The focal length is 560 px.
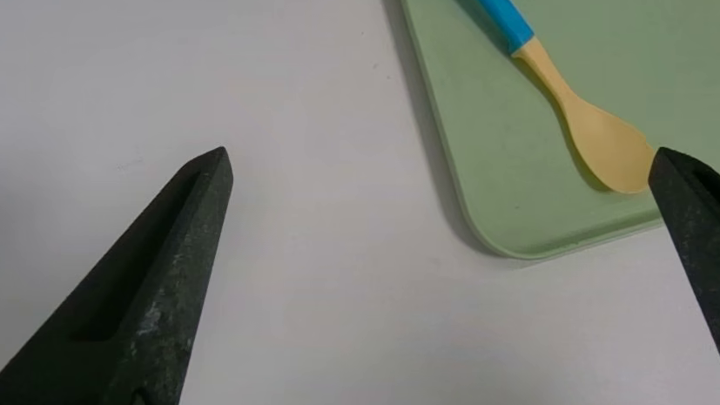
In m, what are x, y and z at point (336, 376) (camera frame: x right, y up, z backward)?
(-0.010, -0.082, -0.268)

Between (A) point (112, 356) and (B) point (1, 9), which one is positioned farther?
(B) point (1, 9)

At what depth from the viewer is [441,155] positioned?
0.974 ft

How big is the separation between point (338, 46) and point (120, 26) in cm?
10.8

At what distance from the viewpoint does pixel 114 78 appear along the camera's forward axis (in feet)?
0.90

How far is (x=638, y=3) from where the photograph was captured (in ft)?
1.10

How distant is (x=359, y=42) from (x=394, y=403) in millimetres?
185

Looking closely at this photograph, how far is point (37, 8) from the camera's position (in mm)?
272

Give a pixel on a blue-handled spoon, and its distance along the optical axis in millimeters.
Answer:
(604,142), 308 millimeters

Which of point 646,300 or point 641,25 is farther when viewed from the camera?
point 641,25

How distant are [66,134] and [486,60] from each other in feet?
0.71

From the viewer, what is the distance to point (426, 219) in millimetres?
289

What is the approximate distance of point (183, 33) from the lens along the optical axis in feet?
0.93

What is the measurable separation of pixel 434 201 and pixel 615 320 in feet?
0.39

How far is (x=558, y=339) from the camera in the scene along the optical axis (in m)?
0.29

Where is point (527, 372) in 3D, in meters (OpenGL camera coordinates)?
(0.086, -0.086, -0.285)

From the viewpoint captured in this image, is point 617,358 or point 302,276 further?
point 617,358

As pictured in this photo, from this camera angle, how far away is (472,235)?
0.29 m
